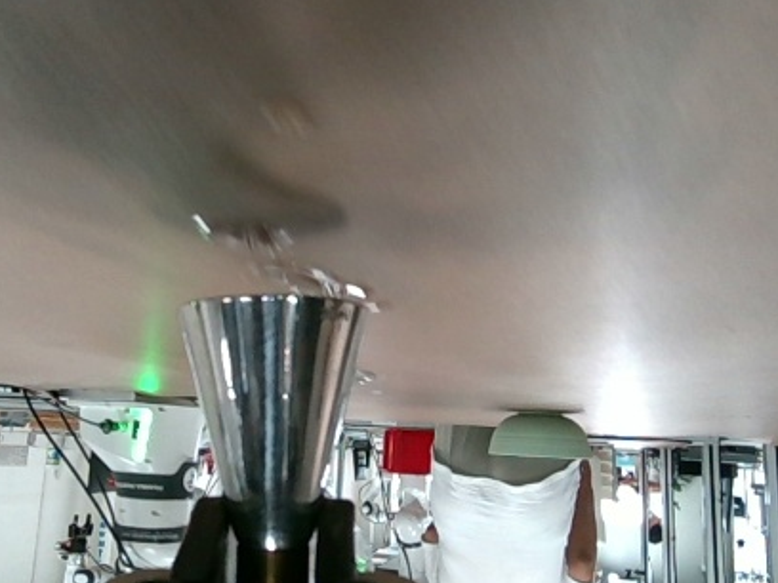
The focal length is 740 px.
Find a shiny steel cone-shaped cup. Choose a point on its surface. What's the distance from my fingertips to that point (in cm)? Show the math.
Where the fingertips would meet: pixel (272, 569), depth ≈ 16.4 cm
Shiny steel cone-shaped cup: pixel (271, 357), depth ≈ 14.0 cm
Ahead = object depth − fingertip depth = 14.0 − 16.4 = -2.4 cm
Right of the fingertips ≈ 0.1 cm
Down from the fingertips ≈ -5.0 cm
Total distance = √(ahead² + right² + down²) = √((-2.4)² + 0.1² + (-5.0)²) = 5.5 cm
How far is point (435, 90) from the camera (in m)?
0.10
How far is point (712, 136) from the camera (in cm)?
10.6
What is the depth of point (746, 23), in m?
0.08
